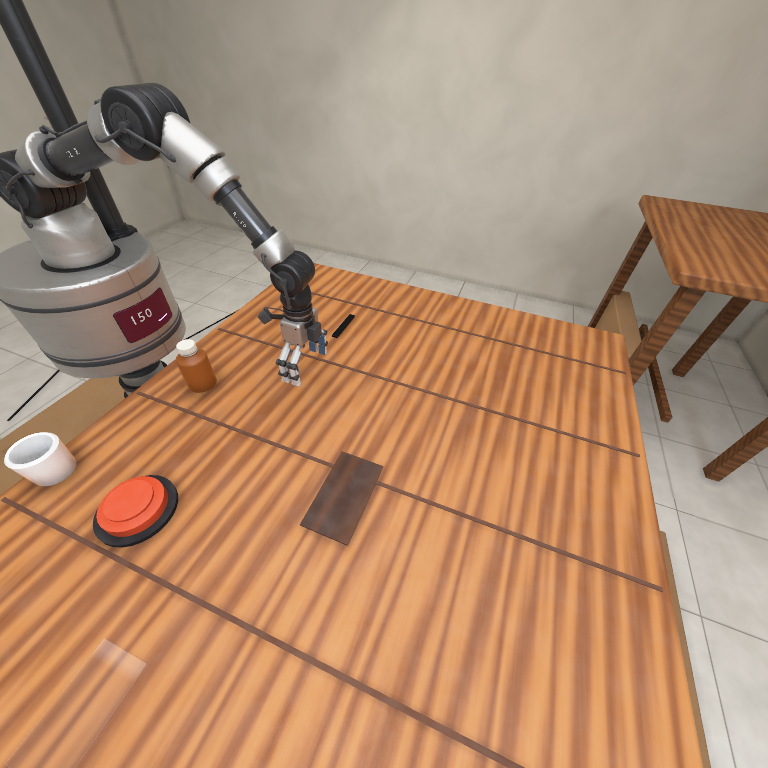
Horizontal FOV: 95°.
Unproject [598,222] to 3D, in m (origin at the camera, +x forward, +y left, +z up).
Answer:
(2.442, -1.491, 1.123)

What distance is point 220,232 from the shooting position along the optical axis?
3574 millimetres

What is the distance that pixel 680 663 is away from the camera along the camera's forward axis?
1.782 feet

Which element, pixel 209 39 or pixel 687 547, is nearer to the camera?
pixel 687 547

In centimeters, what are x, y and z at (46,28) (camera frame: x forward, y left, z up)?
(237.2, 227.8, 240.0)

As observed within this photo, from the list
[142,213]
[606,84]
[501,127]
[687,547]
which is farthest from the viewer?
[142,213]

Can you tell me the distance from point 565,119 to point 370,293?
195.3 cm

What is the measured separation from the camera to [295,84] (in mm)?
2569

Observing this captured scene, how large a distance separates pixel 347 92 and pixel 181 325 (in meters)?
2.396

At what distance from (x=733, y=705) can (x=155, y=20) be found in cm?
494.9

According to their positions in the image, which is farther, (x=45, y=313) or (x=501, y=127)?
(x=501, y=127)

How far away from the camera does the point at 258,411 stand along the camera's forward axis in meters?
0.863

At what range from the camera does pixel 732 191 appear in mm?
2099

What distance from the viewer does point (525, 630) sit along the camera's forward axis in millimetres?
565

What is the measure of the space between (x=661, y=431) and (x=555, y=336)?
4.401 ft

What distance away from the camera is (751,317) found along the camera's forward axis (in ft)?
8.124

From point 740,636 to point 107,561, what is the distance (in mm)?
1990

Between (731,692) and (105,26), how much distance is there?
5.178 meters

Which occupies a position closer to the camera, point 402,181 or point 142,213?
point 402,181

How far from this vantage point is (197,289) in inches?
109.54

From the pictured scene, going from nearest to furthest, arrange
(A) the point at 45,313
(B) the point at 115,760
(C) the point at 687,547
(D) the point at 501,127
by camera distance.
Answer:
(B) the point at 115,760 < (A) the point at 45,313 < (C) the point at 687,547 < (D) the point at 501,127

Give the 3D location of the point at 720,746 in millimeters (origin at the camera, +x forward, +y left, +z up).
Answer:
(1069, -1024, -1103)

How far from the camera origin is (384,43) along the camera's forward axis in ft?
7.350
